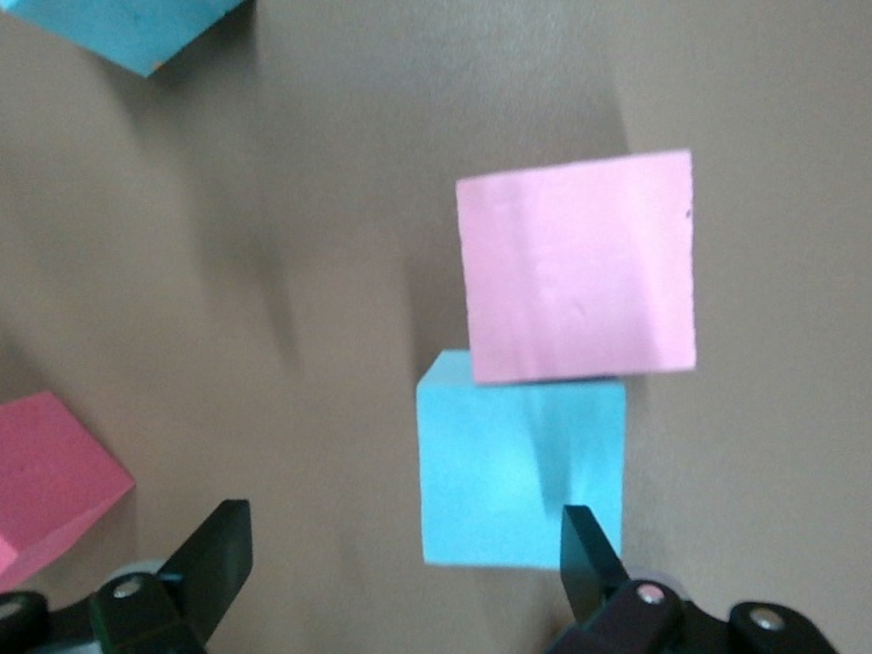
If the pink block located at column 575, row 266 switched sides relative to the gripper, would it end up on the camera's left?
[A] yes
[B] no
A
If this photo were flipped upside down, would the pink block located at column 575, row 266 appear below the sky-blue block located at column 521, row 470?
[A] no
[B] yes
B
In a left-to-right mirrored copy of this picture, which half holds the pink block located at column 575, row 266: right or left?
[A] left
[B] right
A
